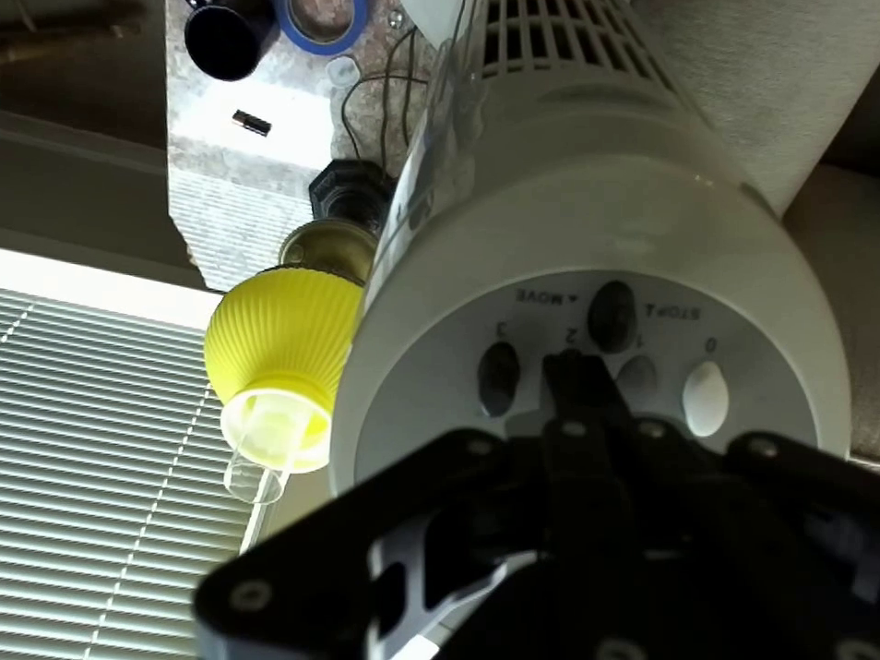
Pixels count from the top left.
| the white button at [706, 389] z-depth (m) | 0.17 |
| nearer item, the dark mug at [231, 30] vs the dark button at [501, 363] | dark button |
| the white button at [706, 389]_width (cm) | 1 |
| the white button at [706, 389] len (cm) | 2 |
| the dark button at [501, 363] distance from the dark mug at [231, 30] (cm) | 72 |
